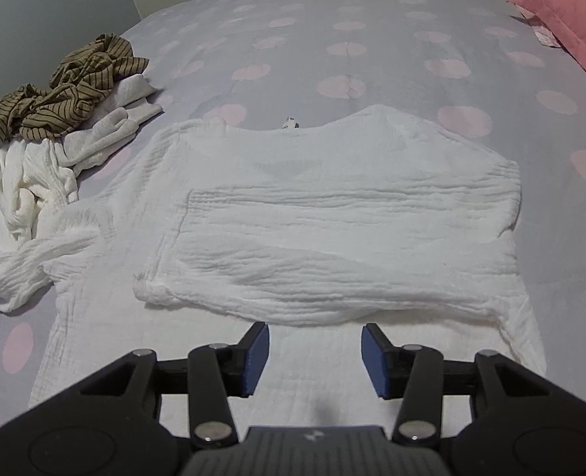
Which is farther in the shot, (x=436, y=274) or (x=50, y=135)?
(x=50, y=135)

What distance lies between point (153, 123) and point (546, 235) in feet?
1.78

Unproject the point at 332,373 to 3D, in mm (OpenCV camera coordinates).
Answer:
(26, 92, 222)

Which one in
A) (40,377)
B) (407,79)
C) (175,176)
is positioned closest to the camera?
(40,377)

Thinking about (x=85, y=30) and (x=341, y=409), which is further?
(x=85, y=30)

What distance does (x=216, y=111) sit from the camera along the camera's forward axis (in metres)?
0.48

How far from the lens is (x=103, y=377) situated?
0.07 metres

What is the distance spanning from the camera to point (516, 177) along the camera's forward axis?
0.27 meters

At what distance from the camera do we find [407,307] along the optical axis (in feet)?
0.72

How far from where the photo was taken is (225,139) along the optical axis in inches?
16.19

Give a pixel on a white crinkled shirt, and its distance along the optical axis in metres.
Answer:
(322,195), 0.313 metres

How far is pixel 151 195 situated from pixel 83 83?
28.1cm

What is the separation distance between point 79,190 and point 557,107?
0.69 m

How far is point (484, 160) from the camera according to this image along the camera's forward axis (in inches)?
11.59

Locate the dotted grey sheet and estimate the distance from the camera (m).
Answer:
(369,52), 0.517 m

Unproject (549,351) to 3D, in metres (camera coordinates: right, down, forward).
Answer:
(0.188, 0.083, 0.195)

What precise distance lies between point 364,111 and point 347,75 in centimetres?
13.9

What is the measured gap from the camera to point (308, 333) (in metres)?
0.24

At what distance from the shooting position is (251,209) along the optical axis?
0.33m
